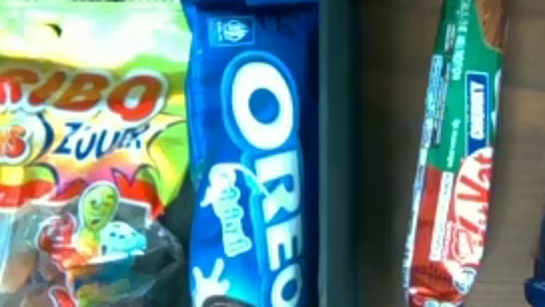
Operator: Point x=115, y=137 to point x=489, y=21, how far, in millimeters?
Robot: 146 millimetres
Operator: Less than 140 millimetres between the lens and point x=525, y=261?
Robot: No
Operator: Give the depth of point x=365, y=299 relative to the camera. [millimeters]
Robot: 264 millimetres
